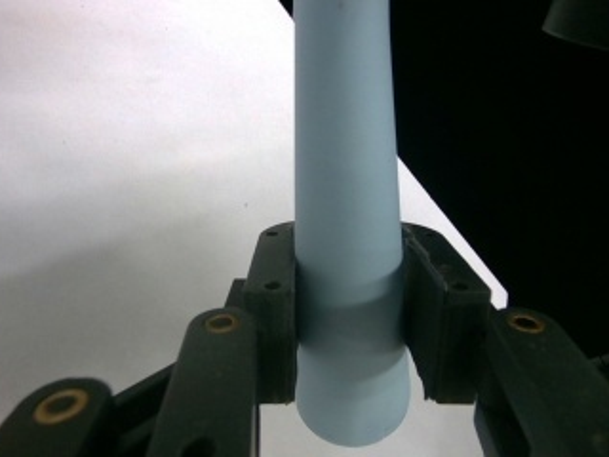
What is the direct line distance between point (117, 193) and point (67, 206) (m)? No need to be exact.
0.02 m
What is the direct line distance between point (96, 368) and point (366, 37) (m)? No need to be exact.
0.12 m
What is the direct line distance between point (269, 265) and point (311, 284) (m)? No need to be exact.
0.01 m
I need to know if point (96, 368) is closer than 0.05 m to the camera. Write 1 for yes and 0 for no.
0
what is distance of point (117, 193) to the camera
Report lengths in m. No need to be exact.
0.17 m
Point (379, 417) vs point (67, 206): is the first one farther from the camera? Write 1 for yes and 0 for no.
0
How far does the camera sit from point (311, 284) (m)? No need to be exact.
0.09 m
